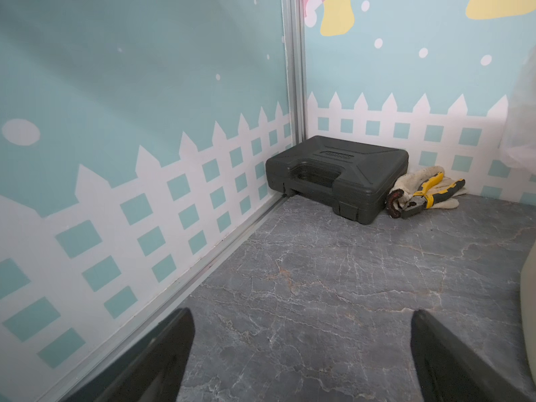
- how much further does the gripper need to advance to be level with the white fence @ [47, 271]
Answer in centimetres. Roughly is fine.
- Still 11 centimetres.
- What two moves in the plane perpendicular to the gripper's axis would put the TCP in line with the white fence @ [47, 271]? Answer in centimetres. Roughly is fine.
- Move the gripper 25 centimetres left and 8 centimetres down.
